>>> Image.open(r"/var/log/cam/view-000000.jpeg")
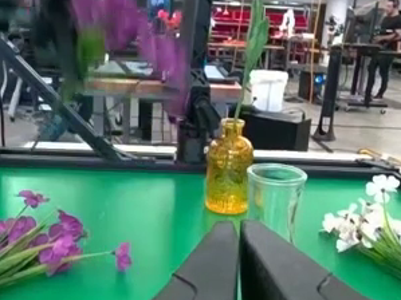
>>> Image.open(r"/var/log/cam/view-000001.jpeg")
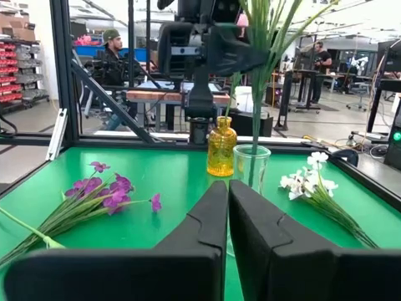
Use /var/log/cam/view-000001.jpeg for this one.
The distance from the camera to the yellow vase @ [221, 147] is 0.592 m.
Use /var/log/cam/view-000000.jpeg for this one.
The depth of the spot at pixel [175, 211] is 0.597 m.
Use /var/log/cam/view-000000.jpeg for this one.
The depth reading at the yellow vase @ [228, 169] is 0.593 m.
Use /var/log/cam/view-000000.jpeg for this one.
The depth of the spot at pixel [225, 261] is 0.079 m.
